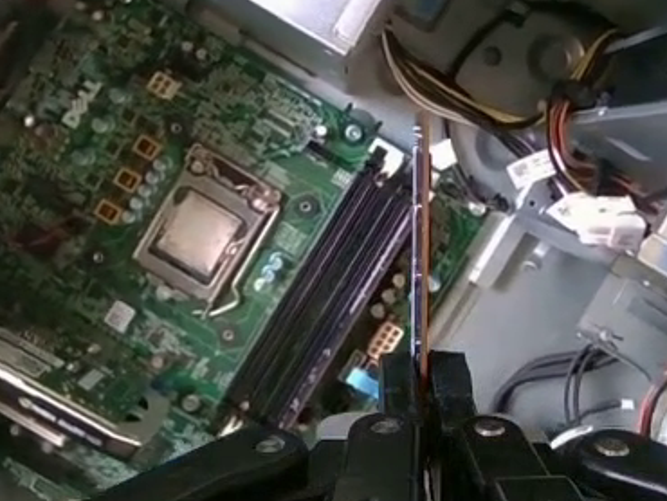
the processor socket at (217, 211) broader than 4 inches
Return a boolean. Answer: False
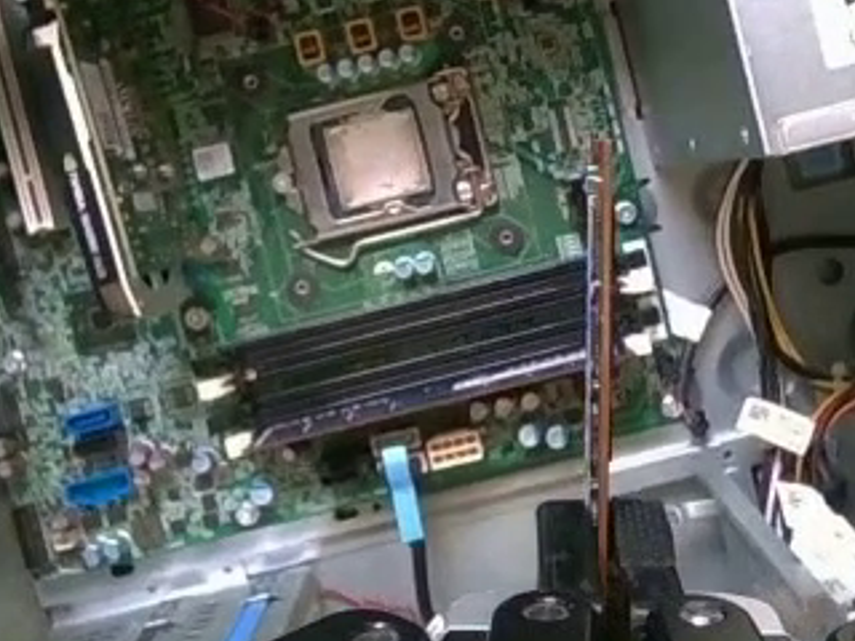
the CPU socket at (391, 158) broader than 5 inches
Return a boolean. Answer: False
